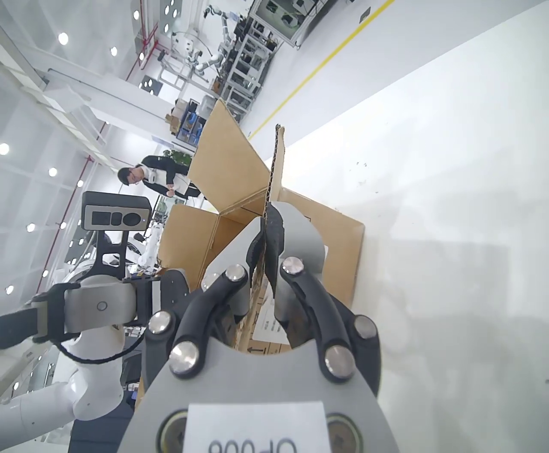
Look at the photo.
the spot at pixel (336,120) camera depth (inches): 18.5
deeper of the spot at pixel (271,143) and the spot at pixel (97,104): spot at pixel (97,104)
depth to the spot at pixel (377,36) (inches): 55.5
